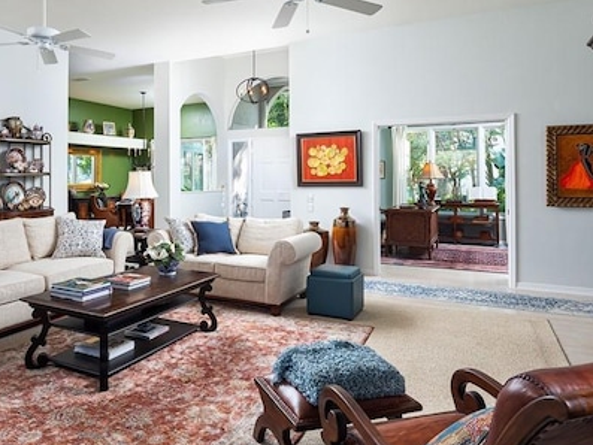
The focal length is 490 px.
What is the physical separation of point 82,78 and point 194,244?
16.6ft

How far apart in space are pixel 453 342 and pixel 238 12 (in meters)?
3.97

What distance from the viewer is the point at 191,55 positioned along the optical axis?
7067 millimetres

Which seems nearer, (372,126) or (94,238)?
(94,238)

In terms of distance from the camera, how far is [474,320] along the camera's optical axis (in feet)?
15.1

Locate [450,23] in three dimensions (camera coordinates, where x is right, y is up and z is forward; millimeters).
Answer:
(1794, 2374, 6038)

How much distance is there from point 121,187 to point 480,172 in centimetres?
777

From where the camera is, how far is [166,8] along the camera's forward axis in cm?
512

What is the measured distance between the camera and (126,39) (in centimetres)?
616

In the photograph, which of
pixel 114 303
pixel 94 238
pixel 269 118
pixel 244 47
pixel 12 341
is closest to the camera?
pixel 114 303

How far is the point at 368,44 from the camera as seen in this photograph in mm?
6411

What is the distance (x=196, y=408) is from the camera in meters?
2.63

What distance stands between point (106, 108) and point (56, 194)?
4.98 meters

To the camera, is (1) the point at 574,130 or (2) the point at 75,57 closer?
(1) the point at 574,130

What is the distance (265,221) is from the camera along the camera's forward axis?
5394 millimetres

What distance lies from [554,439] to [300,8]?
5.26 m

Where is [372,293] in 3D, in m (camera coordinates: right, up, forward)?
(0.82, -0.78, 5.61)

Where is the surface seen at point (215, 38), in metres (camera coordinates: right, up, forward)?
(-1.07, 2.41, 6.25)

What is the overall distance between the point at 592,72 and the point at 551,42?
1.69 ft

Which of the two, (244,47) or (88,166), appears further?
(88,166)

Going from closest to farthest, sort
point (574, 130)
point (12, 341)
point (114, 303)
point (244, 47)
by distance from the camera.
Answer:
point (114, 303)
point (12, 341)
point (574, 130)
point (244, 47)

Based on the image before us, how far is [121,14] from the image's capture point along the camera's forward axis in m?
5.25

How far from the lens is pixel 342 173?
6690 mm
